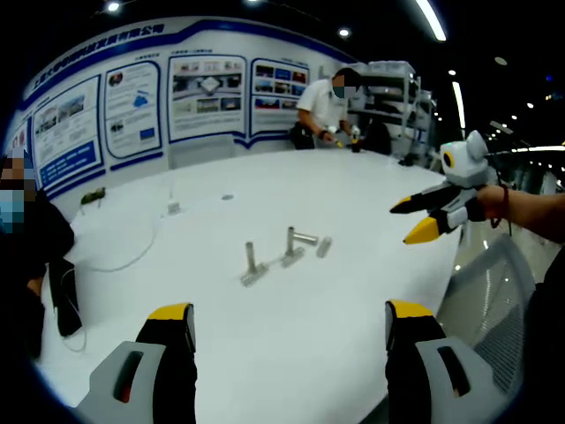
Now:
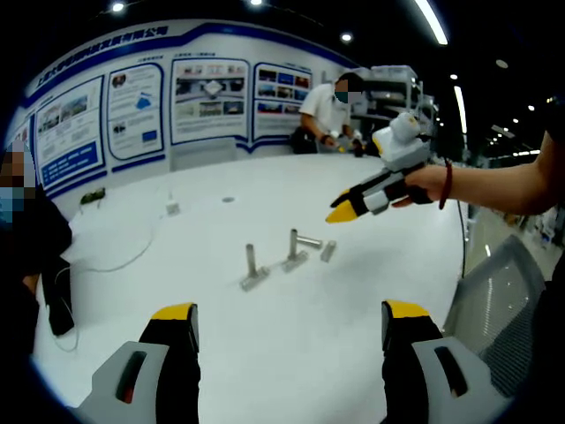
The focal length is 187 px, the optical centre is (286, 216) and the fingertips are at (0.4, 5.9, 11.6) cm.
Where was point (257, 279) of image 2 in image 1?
[256, 275]
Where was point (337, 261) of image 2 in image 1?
[333, 256]
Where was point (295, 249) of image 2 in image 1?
[292, 246]
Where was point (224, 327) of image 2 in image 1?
[226, 321]
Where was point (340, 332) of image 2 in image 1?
[338, 327]
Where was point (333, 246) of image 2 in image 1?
[328, 242]
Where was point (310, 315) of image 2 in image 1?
[307, 309]
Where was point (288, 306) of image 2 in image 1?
[286, 300]
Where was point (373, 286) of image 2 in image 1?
[369, 282]
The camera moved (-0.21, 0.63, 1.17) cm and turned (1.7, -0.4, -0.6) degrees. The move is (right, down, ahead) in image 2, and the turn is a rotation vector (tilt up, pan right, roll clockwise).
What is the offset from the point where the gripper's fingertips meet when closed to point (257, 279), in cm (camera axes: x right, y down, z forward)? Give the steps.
Same point in image 1: (256, 275)
Lens distortion: small
Corrected for the turn = (256, 275) rotated by (-1.7, 0.4, 0.6) degrees = (256, 281)
Disparity in y = 281 − 279 = 2 px, too small to triangulate
Estimated depth ≈ 27.9 cm
Right of the camera ≈ -4.6 cm
Down from the camera ≈ 9.9 cm
From the fingertips = (right, down, depth) − fingertips = (-4.6, 9.9, 27.9) − (0.4, 5.9, 11.6) = (-5.0, 4.0, 16.3) cm
Between the fingers? no
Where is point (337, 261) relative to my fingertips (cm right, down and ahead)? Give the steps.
Same point in image 1: (333, 256)
Lens distortion: small
Corrected for the turn = (333, 256) rotated by (-1.7, 0.4, 0.6) degrees = (334, 262)
Disparity in x = 334 − 337 = -3 px, too small to triangulate
Estimated depth ≈ 32.6 cm
Right of the camera ≈ 9.3 cm
Down from the camera ≈ 8.1 cm
From the fingertips = (right, down, depth) − fingertips = (9.3, 8.1, 32.6) − (0.4, 5.9, 11.6) = (8.9, 2.2, 21.0) cm
Between the fingers? no
